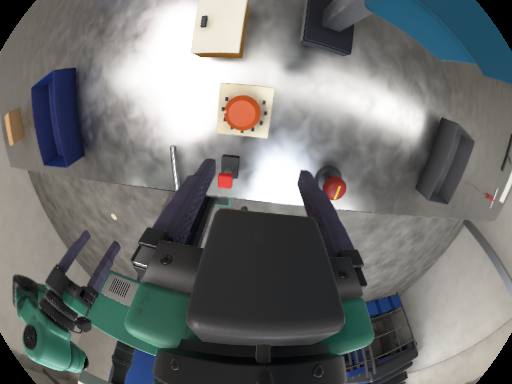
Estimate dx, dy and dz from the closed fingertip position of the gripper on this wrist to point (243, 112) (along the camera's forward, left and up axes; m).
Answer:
(0.115, 0.023, 0.118)

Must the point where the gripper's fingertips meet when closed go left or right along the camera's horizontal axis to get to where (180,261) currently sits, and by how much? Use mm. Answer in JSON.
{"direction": "left", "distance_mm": 28}

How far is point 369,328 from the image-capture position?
3.7 cm

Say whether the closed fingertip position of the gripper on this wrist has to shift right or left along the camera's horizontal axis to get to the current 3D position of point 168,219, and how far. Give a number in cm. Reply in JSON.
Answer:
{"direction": "left", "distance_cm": 4.8}

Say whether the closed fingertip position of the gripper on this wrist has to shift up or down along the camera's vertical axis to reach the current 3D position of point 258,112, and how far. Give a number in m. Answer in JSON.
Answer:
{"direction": "up", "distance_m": 0.120}

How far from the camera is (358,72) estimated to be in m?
0.27

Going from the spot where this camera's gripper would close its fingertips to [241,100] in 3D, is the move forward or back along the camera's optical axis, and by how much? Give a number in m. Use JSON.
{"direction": "forward", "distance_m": 0.103}

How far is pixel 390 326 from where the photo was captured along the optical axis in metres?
3.21

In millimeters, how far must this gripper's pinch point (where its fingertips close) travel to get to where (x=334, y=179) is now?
251

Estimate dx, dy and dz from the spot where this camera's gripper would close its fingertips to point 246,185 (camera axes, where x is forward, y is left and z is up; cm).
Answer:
(26.5, 2.5, -0.3)

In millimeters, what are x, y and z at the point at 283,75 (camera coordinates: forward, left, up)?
(294, -55, 231)

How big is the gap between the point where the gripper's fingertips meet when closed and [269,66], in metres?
0.26

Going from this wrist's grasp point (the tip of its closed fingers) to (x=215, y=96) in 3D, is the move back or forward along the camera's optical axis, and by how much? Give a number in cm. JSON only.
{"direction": "forward", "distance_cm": 15.2}

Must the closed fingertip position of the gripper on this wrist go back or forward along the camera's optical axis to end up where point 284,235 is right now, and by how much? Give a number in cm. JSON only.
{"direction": "back", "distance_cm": 12.4}

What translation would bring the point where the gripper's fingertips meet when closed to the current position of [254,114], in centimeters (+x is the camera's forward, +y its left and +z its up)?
(11.6, 0.4, 11.4)

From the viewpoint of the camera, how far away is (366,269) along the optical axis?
2318 millimetres

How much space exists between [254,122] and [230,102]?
0.06 m

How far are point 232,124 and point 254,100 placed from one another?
5.8 cm

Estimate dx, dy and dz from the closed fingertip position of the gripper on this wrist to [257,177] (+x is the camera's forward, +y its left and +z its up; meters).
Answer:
(0.253, -0.002, 0.015)

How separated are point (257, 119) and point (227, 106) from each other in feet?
0.19
